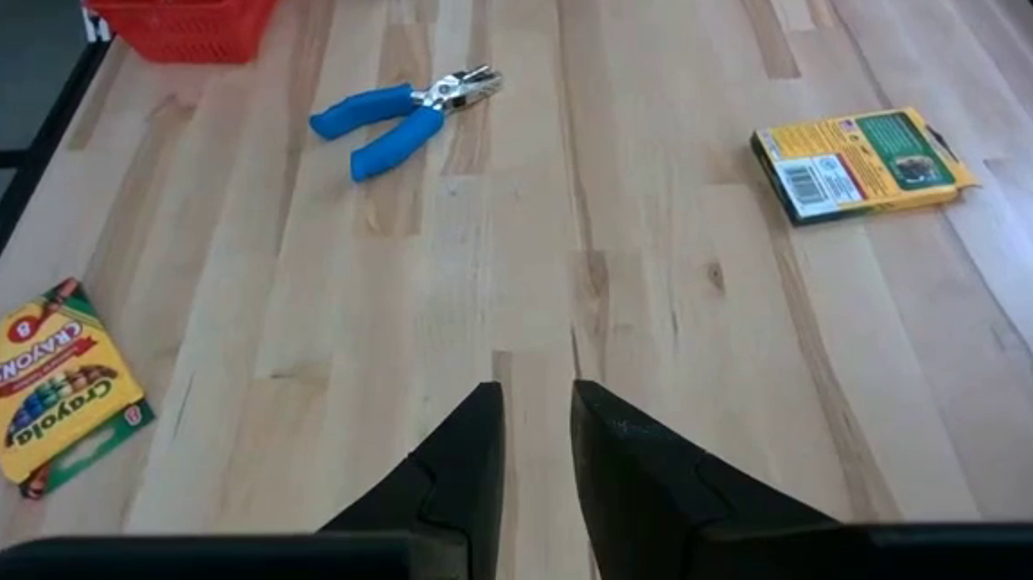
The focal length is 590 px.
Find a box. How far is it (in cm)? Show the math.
Pixel: (850, 166)
Edge pixels: (769, 179), (950, 151)
Size in pixels = √((950 - 769)² + (179 - 151)²) = 183 px
True size ≈ 11.5 cm
Distance from the camera = focal length · true size / size in pixels = 590 · 11.5 / 183 = 37.1 cm
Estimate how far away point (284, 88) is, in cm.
44.5
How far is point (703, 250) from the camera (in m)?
0.346
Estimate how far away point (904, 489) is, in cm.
27.3
